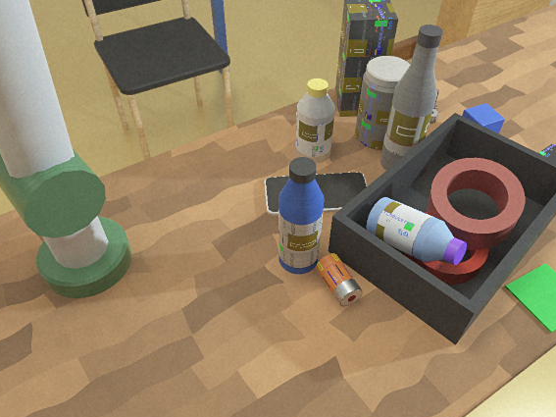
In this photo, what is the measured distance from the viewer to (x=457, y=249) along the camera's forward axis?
1.864ft

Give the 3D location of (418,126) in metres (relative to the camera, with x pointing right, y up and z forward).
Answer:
(0.204, 0.120, 0.697)

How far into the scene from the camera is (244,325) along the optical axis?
0.596m

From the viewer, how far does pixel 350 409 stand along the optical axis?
528mm

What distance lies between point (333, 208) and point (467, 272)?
20.4 centimetres

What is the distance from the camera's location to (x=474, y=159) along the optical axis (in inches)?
25.66

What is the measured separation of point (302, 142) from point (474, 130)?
26.4 cm

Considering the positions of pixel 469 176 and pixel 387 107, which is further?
pixel 387 107

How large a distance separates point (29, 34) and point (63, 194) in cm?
16.4

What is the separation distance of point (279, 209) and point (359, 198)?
121 mm

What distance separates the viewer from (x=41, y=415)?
526 mm

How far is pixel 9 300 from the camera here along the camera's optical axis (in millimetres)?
620

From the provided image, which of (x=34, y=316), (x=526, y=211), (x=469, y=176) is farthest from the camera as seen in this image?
(x=526, y=211)

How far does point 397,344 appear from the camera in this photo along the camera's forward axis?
0.578m

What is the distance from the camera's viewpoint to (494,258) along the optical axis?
25.89 inches

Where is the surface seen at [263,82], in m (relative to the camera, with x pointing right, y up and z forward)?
(-0.077, 0.666, 2.557)

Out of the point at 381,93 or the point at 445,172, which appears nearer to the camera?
the point at 445,172
